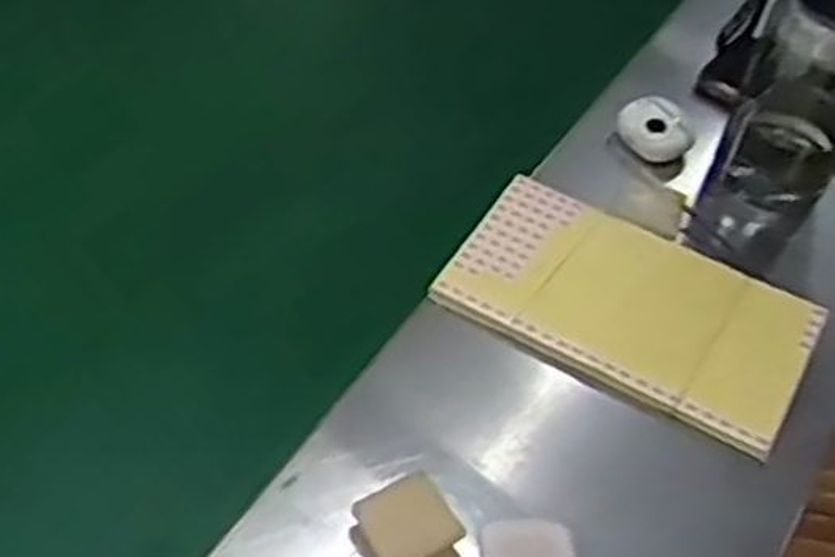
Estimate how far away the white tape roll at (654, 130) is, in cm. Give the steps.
Endpoints: (615, 132), (692, 133)
Physical span: about 5.3 cm
Span in the image = sqrt((692 - 615)^2 + (133 - 132)^2) = 77 px
Focal length: about 1060 px
Distance = focal length * physical span / span in the image = 1060 * 5.3 / 77 = 73.0 cm
